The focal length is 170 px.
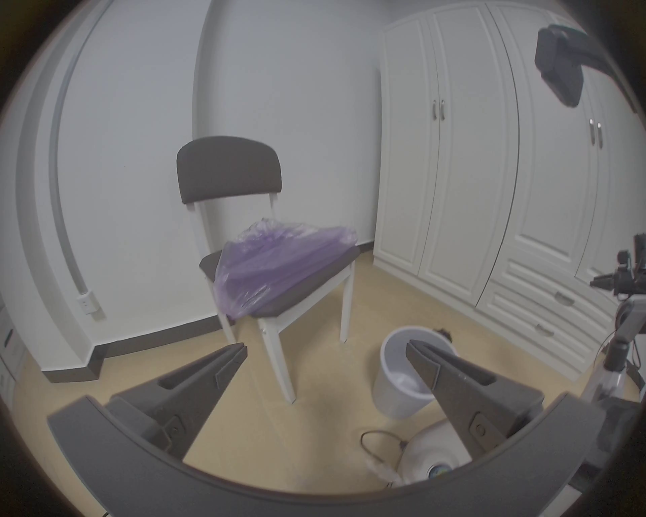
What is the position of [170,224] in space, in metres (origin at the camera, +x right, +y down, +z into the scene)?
(-0.570, -0.132, 0.518)

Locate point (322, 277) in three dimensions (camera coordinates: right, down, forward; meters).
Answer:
(0.001, 0.040, 0.385)

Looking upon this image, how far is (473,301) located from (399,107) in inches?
46.66

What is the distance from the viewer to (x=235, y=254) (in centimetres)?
41.9

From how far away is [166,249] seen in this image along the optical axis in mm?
535

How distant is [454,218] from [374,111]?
1010mm

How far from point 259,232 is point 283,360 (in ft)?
1.149

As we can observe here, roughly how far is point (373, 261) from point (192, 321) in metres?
1.261

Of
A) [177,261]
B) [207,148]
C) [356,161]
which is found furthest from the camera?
[356,161]

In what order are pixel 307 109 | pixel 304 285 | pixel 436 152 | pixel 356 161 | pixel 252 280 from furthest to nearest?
pixel 356 161 > pixel 307 109 > pixel 436 152 > pixel 304 285 > pixel 252 280

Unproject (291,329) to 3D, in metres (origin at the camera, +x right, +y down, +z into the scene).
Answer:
(-0.144, 0.327, 0.782)

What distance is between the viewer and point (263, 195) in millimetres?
916

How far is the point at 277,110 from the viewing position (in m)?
0.763

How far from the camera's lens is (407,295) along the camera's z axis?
1.004 meters

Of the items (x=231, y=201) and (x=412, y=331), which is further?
(x=231, y=201)

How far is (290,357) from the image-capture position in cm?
64.7

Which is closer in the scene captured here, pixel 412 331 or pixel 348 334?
pixel 412 331

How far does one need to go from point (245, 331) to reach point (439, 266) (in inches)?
43.13

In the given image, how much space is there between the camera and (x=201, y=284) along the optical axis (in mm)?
649

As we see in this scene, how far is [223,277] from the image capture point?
0.256 m

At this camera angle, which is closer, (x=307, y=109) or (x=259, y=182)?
(x=259, y=182)

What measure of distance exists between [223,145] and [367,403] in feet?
3.179

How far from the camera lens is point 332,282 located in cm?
45.8
